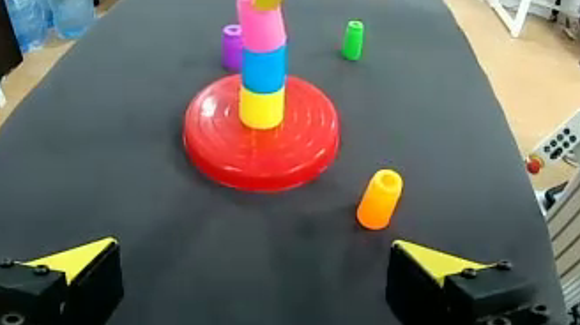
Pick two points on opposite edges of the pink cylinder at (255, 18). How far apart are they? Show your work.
True span: about 3.9 cm
Opposite edges: (239, 21), (282, 14)
Apparent span = sqrt((282 - 239)^2 + (21 - 14)^2) = 44 px
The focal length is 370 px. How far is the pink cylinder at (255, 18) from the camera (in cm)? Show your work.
Distance = focal length * true span / apparent span = 370 * 3.9 / 44 = 32.8 cm
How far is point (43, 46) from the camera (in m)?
1.883
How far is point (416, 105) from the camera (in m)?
0.464
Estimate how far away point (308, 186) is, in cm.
36.3
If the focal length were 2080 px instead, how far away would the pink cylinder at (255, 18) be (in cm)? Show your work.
Distance = focal length * true span / apparent span = 2080 * 3.9 / 44 = 184.4 cm
